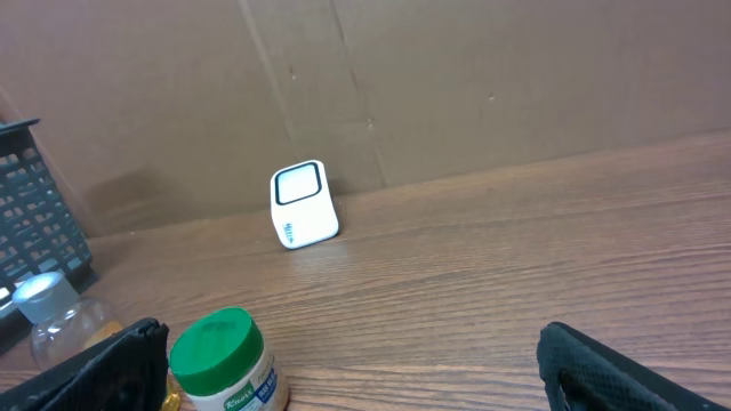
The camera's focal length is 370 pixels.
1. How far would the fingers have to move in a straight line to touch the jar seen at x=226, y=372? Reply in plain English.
Straight-line range from the fingertips to the jar seen at x=226, y=372: 8.0 in.
